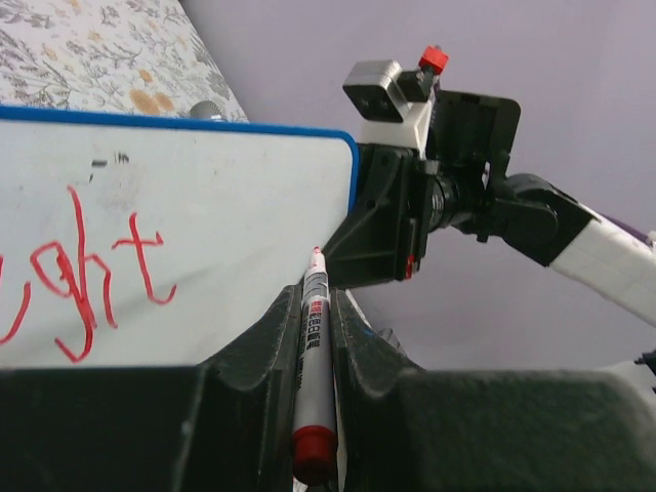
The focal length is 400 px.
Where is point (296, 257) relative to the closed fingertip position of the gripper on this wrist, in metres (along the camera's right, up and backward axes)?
(-0.014, 0.013, -0.125)

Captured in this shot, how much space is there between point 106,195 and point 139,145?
0.03 metres

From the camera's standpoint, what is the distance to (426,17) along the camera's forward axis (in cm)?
62.2

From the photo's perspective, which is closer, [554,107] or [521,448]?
[521,448]

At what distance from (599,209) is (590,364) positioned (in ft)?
0.87

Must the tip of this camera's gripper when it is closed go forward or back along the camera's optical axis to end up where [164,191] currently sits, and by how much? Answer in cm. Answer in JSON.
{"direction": "forward", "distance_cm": 5.7}

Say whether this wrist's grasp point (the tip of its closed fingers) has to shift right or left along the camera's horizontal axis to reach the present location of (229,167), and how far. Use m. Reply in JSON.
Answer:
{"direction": "left", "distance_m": 0.050}

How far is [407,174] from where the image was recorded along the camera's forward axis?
29.2cm

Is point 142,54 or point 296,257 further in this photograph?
point 142,54

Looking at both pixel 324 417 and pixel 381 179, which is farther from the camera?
pixel 381 179

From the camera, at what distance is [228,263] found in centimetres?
24.1

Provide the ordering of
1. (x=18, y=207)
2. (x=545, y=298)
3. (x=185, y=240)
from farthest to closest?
(x=545, y=298) → (x=185, y=240) → (x=18, y=207)

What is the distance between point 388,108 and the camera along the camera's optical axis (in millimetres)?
292

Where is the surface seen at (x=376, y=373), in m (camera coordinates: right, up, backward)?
(0.010, -0.023, -0.073)

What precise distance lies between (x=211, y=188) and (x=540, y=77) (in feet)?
1.87

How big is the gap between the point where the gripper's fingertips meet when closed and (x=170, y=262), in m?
0.10

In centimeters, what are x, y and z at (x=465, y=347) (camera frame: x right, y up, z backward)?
(27.0, -18.1, -74.0)

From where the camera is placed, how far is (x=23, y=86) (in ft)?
1.17

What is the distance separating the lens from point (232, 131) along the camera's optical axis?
0.22 m

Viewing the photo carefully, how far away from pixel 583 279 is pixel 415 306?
0.41m

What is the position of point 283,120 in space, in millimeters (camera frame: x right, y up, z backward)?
(-67, 240, -744)

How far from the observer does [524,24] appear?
57.7 centimetres

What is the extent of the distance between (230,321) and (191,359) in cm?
3.2

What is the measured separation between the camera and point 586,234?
33.1 centimetres

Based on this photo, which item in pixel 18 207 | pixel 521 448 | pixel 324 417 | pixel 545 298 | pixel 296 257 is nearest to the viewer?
pixel 521 448

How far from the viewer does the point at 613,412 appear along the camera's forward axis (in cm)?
3.2
